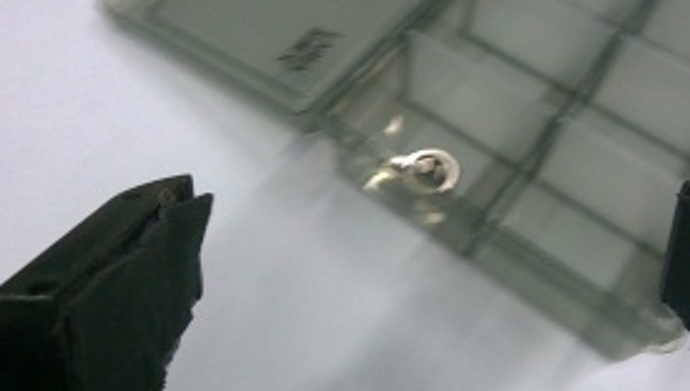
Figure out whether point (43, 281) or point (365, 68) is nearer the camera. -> Going with point (43, 281).
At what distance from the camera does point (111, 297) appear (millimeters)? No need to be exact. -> 70 millimetres or so.
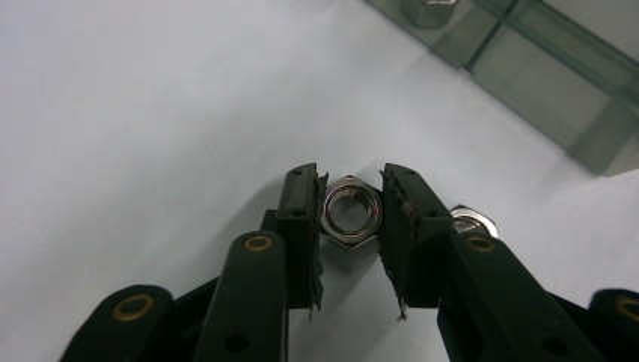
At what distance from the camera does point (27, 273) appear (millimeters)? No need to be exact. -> 108 millimetres or so.
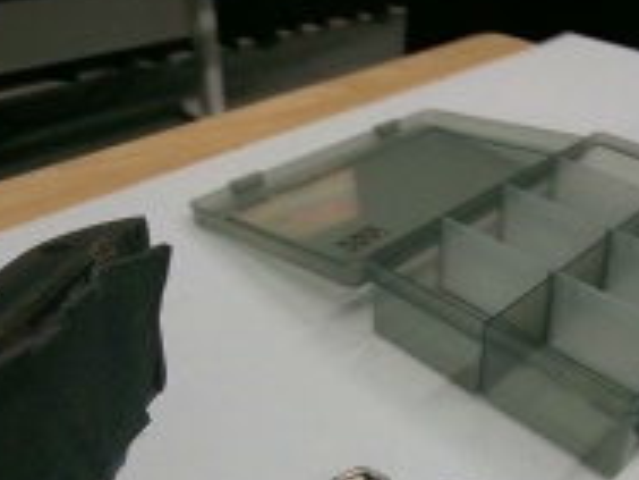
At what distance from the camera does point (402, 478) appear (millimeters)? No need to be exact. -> 269 millimetres or so.
